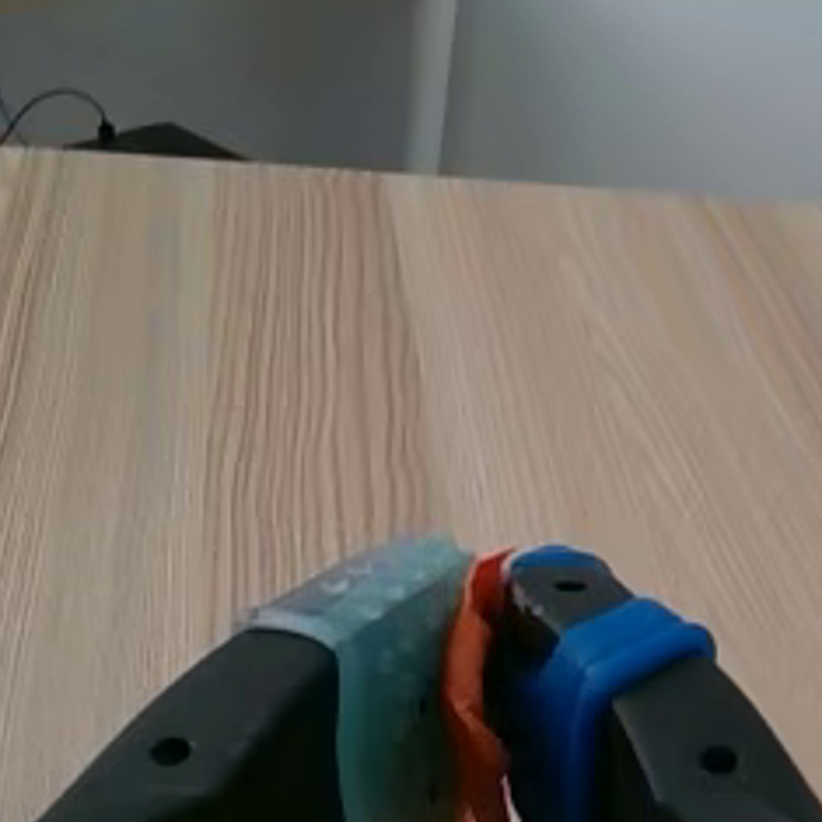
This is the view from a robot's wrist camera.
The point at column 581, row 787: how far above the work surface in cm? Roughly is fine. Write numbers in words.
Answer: Twenty-one centimetres
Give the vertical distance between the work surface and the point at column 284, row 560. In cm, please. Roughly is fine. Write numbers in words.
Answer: Zero centimetres
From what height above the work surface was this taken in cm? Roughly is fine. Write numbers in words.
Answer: Twenty-nine centimetres
